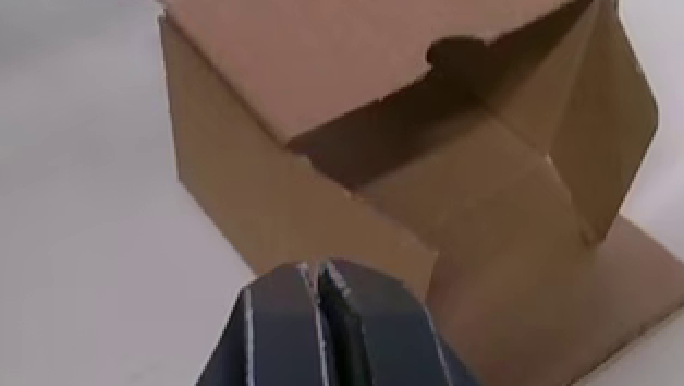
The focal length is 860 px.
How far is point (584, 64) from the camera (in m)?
0.233
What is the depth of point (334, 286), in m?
0.083
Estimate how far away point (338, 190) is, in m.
0.197
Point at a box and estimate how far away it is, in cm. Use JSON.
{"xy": [371, 97], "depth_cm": 20.2}
